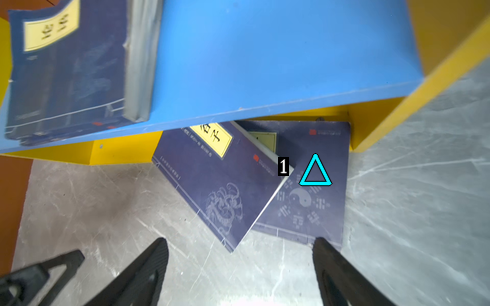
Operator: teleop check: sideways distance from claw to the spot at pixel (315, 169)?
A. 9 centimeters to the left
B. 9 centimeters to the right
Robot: B
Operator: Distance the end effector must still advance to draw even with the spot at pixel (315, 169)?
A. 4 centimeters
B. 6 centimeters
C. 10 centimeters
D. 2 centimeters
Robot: C
